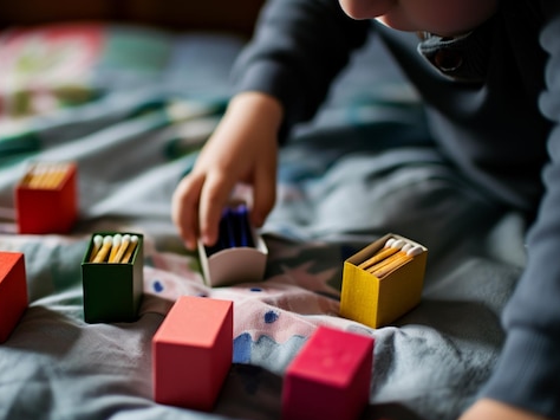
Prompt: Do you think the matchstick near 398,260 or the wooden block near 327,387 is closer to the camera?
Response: the wooden block

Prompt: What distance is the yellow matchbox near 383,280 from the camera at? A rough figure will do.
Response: 0.63 meters

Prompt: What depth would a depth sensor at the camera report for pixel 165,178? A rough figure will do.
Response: 0.82 meters

